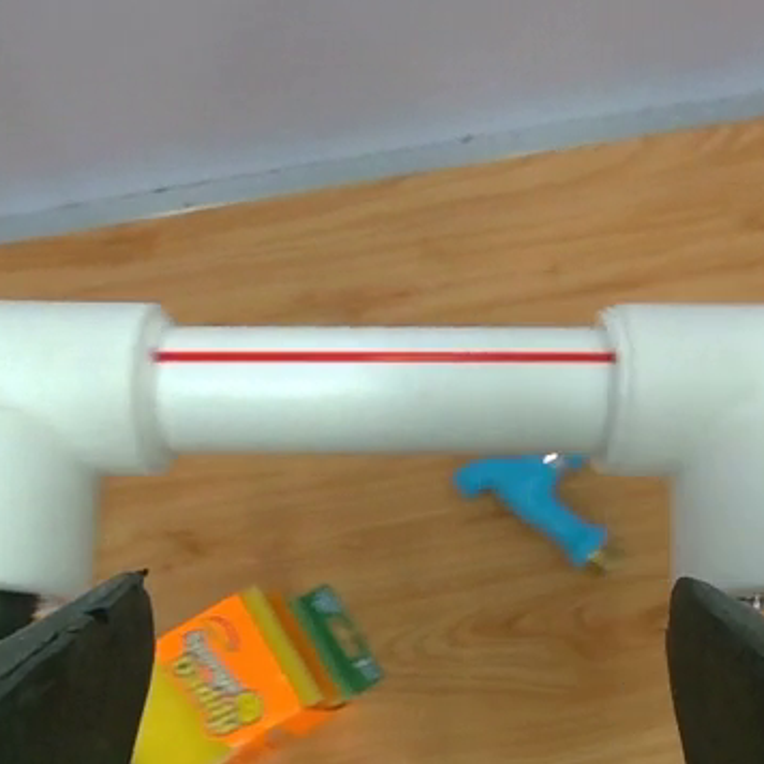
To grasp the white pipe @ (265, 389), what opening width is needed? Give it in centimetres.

2.3 cm

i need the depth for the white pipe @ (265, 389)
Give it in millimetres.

171 mm

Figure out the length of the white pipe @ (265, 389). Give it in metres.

0.084 m

